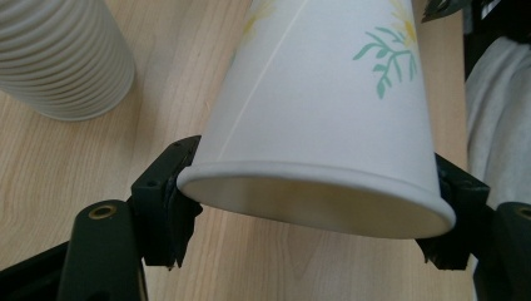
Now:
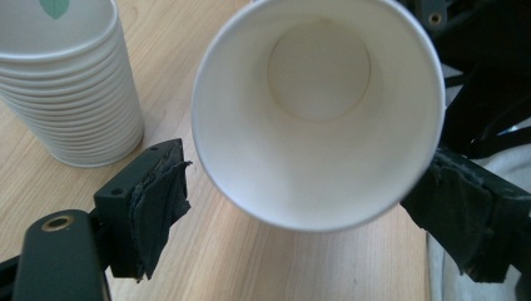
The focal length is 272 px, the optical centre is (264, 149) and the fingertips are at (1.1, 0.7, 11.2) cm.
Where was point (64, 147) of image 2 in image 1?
[51, 104]
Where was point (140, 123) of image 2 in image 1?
[129, 57]
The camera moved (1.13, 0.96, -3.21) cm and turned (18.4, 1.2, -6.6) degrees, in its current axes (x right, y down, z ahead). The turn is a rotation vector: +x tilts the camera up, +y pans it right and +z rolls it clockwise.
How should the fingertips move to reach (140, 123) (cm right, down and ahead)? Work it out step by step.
Match in image 1: (129, 57)
Lens distortion: small
Corrected for the turn = (129, 57) rotated by (-18.4, -1.2, 6.6) degrees = (136, 133)
Disparity in y = 133 - 123 = 10 px
Pixels from centre = 133 - 149 = -16 px
Depth = (focal length * move down - pixels from centre * move ahead) / disparity = (272 * 0.96 - (-16) * (-3.21)) / 10 = (261.12 - 51.36) / 10 = 209.76 / 10 = 21.0 cm
Right of the camera = (x - centre x) * depth / focal length = (140 - 264) * 21.0 / 272 = -9.6 cm
Down from the camera = (y - centre y) * depth / focal length = (123 - 149) * 21.0 / 272 = -2.0 cm
From the fingertips = (right, down, depth) - fingertips = (-9.6, -2.0, 21.0) - (1.1, 0.7, 11.2) = (-10.7, -2.7, 9.8) cm
Between the fingers? no
